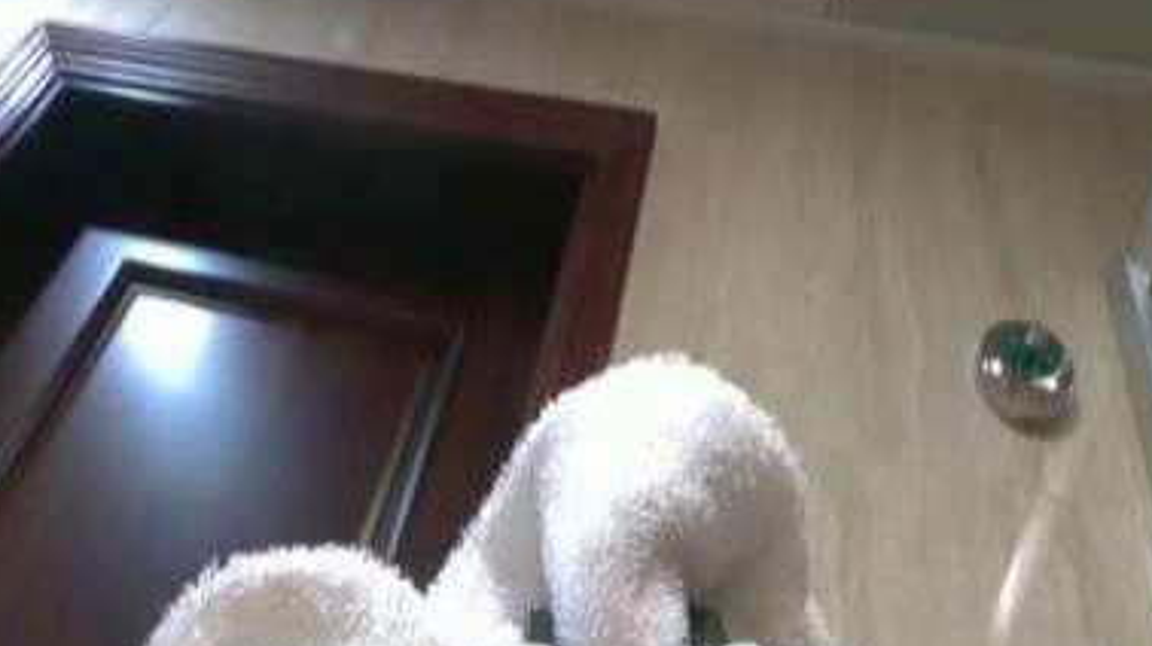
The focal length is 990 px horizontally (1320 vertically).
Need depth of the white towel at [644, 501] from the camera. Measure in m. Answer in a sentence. The camera sees the white towel at [644, 501] at a depth of 0.207 m.
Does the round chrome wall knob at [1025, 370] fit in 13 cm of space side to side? yes
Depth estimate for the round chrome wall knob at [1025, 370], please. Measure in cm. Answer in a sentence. The round chrome wall knob at [1025, 370] is at a depth of 96.9 cm.
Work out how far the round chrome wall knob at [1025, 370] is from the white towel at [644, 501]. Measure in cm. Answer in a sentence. The distance of the round chrome wall knob at [1025, 370] from the white towel at [644, 501] is about 87.7 cm.
